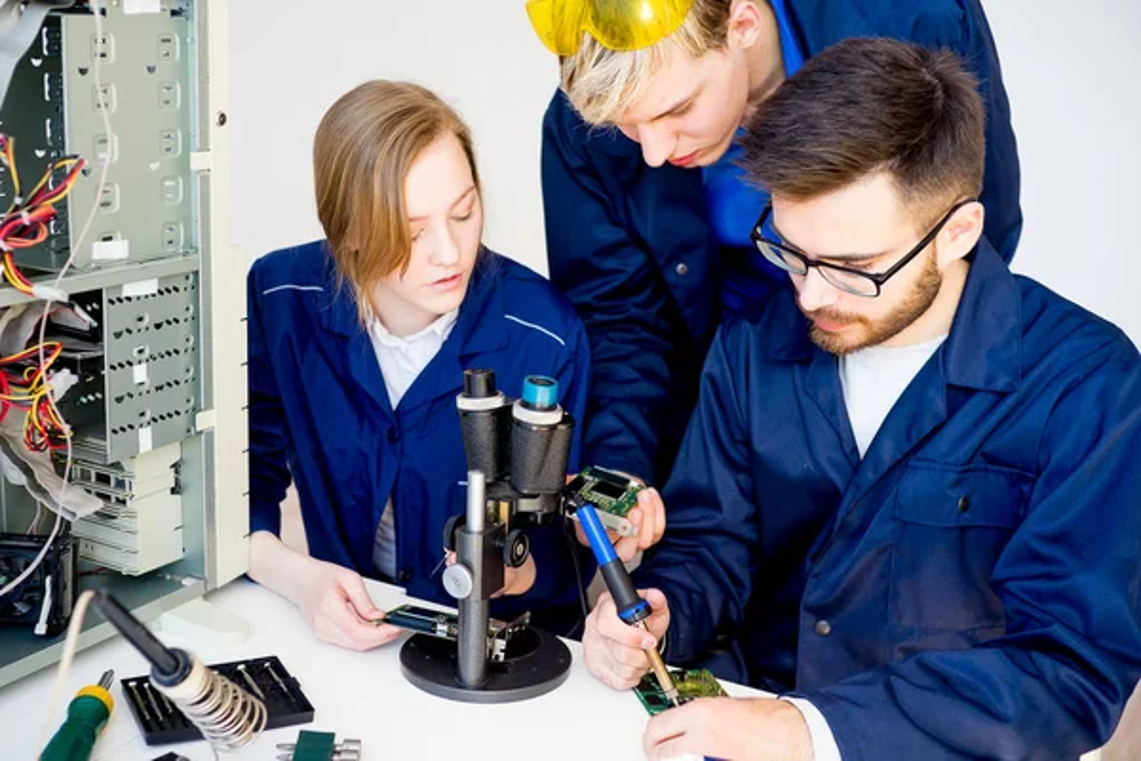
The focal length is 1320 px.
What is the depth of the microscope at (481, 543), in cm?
141.0
